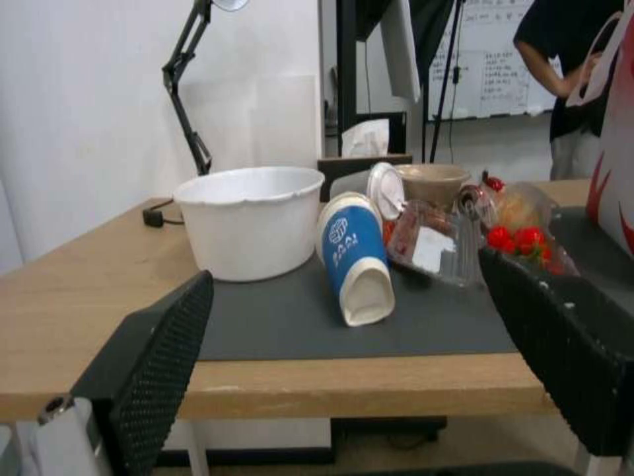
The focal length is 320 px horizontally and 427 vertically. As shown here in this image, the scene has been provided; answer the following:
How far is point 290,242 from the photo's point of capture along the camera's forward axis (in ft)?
1.397

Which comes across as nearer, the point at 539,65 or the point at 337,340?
the point at 337,340

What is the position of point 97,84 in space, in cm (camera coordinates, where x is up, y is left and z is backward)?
(30.7, 56.7, -81.7)

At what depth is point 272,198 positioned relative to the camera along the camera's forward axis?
0.386m

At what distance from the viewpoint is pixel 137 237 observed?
0.614 m

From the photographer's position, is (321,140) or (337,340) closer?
(337,340)

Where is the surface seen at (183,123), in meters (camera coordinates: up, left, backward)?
(0.207, 0.307, -0.733)

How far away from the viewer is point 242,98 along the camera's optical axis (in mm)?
822

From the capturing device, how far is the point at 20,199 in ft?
2.933

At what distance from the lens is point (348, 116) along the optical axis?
0.962m

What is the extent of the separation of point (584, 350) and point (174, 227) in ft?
2.213

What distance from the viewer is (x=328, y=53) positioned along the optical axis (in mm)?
2466

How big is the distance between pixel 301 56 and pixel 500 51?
223.5cm

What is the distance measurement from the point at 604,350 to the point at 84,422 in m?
0.107

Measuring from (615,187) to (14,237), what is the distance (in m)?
1.313

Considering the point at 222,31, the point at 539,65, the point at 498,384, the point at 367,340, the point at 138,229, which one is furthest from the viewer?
the point at 539,65

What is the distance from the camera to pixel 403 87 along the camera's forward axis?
1399 millimetres

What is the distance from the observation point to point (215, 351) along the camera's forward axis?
0.306 meters

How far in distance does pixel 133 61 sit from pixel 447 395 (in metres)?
0.900

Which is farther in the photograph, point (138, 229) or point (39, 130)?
point (39, 130)

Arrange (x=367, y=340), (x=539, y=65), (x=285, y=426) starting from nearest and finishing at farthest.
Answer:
(x=367, y=340) < (x=285, y=426) < (x=539, y=65)

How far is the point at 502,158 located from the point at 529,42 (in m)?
1.877

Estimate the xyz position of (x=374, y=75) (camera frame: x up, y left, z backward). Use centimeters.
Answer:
(100.5, -44.6, -257.0)
